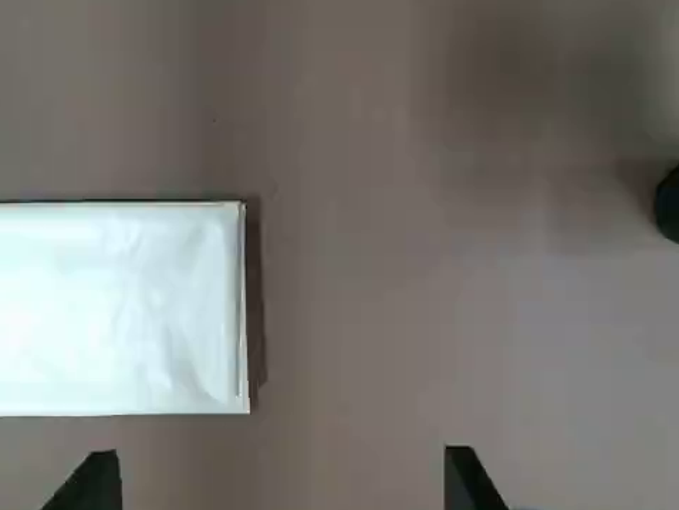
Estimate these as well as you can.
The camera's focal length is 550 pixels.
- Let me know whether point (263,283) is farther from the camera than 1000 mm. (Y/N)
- N.
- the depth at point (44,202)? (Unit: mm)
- ~583 mm.
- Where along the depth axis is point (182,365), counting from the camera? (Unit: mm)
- ~603 mm.
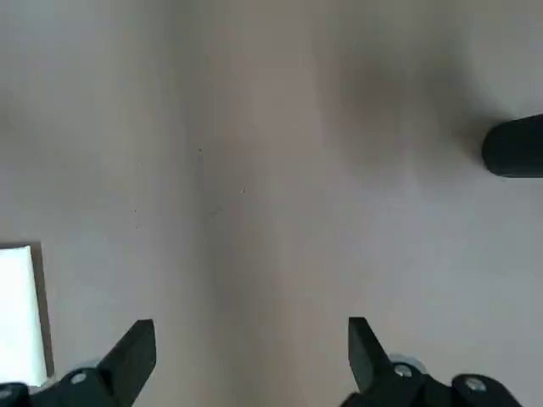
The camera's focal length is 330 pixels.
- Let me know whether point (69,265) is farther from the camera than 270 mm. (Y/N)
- Y.
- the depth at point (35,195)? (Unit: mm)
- ~560 mm.
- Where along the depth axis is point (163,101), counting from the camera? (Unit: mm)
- ~545 mm.
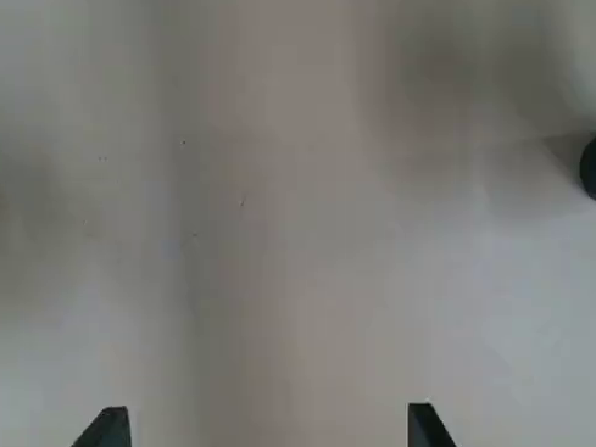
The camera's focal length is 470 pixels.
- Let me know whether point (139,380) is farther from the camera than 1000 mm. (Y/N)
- N.
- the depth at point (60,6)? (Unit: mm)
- ~554 mm.
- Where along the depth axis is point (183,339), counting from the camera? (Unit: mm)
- ~585 mm.
